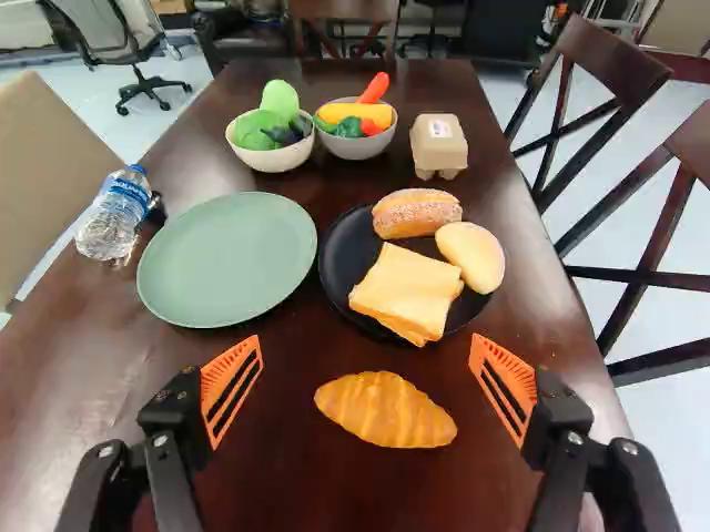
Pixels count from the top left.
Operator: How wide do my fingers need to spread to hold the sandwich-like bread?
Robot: ~4.2 inches
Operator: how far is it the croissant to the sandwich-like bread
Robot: ~5.2 inches
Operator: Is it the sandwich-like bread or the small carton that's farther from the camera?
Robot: The small carton
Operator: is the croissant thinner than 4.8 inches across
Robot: Yes
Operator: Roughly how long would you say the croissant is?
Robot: ~4.7 inches
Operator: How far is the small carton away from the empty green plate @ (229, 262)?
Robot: ~15.7 inches
